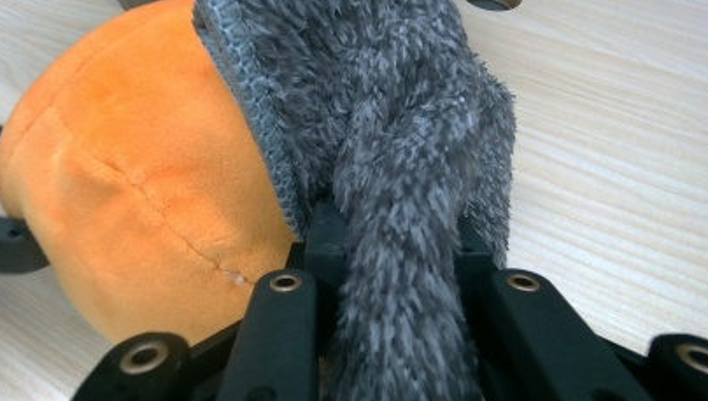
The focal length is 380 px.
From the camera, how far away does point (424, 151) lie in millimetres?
82

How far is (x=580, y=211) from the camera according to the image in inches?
8.20

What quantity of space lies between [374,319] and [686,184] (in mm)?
242

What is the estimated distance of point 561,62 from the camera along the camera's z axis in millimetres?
273

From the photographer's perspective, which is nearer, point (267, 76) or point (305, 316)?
point (305, 316)

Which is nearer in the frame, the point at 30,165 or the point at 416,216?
the point at 416,216

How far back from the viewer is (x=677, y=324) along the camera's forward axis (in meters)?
0.177

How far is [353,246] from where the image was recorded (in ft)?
0.258

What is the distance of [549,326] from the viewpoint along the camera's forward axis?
60mm

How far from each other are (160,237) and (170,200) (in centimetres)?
1.4

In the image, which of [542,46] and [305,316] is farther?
[542,46]

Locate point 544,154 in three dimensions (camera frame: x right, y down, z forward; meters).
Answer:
(0.114, -0.027, 0.229)

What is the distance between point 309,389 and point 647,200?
237mm

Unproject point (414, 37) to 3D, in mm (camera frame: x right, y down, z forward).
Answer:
(15, -40, 93)

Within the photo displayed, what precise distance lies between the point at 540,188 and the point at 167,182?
19.2 cm

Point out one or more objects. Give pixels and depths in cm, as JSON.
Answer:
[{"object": "grey cloth", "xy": [389, 153], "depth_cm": 8.6}, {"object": "orange plush", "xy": [135, 198], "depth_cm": 10.8}]

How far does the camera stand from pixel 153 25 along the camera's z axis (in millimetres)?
106

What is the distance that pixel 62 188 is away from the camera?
109mm
